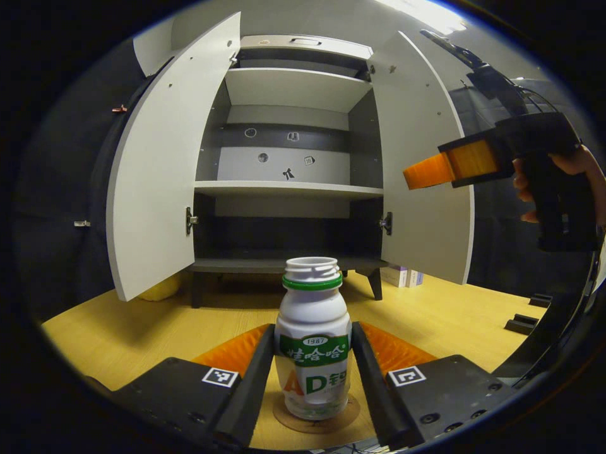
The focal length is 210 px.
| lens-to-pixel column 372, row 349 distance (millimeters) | 94 |
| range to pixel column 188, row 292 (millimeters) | 524 |
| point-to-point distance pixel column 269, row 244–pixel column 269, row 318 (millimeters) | 336 |
